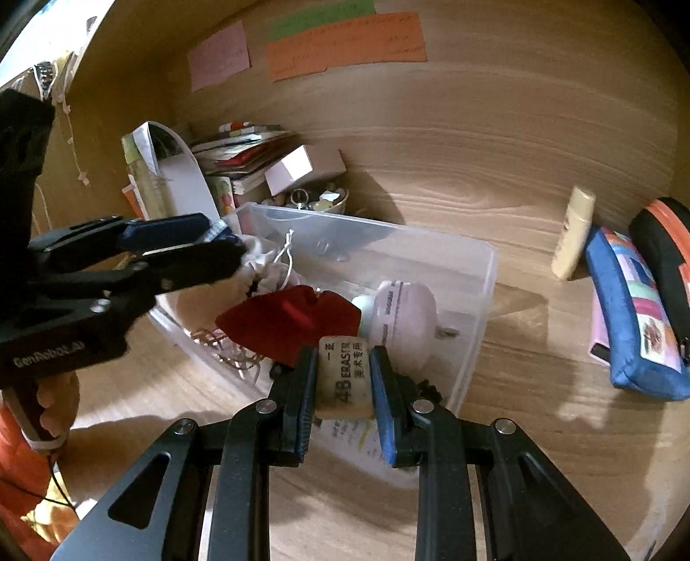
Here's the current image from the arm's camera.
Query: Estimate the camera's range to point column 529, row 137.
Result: 20.6 centimetres.
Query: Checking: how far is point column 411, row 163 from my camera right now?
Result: 29.3 centimetres.
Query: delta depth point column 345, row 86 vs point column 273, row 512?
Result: 14.5 centimetres.
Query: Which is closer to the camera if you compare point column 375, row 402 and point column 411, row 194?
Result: Point column 375, row 402.
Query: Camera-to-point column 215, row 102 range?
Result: 34.2 centimetres.
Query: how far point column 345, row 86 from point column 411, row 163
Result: 12.3 centimetres.
